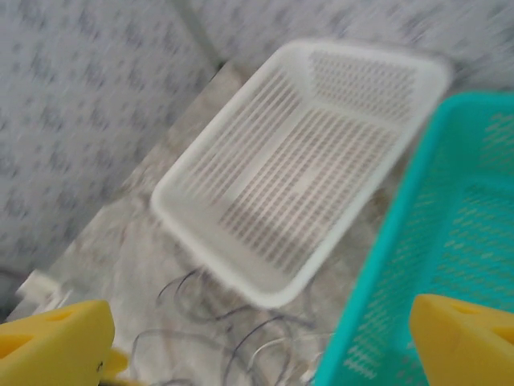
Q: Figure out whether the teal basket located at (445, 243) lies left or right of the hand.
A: right
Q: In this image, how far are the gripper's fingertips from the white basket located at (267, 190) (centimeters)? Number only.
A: 40.0
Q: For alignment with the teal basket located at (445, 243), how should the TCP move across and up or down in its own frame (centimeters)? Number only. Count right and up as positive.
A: [21.3, -13.0]
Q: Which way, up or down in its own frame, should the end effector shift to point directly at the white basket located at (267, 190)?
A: down
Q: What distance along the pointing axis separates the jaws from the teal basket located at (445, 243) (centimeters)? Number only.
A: 22.6
